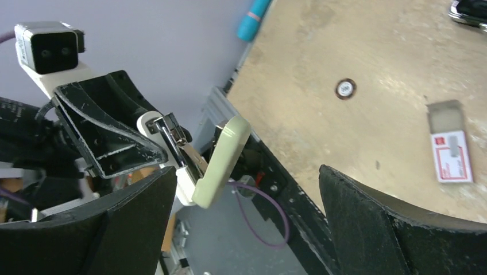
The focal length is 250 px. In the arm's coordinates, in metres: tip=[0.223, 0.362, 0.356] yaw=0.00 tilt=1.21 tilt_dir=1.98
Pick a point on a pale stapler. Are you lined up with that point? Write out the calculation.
Pale stapler: at (223, 161)
Going straight down, the gripper lands at: (410, 190)
Offset right in the picture ≈ -0.056 m
Offset up in the picture ≈ 0.022 m
Picture right, in the arm's axes = (cos(yaw), sin(yaw)) = (cos(0.00), sin(0.00)) = (1.000, 0.000)
Picture up, in the arm's axes = (-sin(yaw), cos(yaw)) = (0.000, 1.000)
Move = offset right · picture right + offset up · picture up = -0.056 · (1.000, 0.000) + 0.022 · (0.000, 1.000) = (-0.056, 0.022) m
New position = tip + move = (0.223, 0.362) + (-0.056, 0.022) = (0.167, 0.384) m
Length of the move = √((-0.056)² + 0.022²) = 0.060 m
Lined up (within 0.02 m)? 0.060 ≥ 0.02, so no
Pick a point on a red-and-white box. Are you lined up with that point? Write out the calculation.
Red-and-white box: at (453, 149)
Going straight down, the gripper lands at: (410, 190)
Offset right in the picture ≈ 0.063 m
Offset up in the picture ≈ 0.053 m
Picture right, in the arm's axes = (cos(yaw), sin(yaw)) = (cos(0.00), sin(0.00)) = (1.000, 0.000)
Picture up, in the arm's axes = (-sin(yaw), cos(yaw)) = (0.000, 1.000)
Move = offset right · picture right + offset up · picture up = 0.063 · (1.000, 0.000) + 0.053 · (0.000, 1.000) = (0.063, 0.053) m
New position = tip + move = (0.223, 0.362) + (0.063, 0.053) = (0.286, 0.415) m
Length of the move = √(0.063² + 0.053²) = 0.082 m
Lined up (within 0.02 m)? 0.082 ≥ 0.02, so no
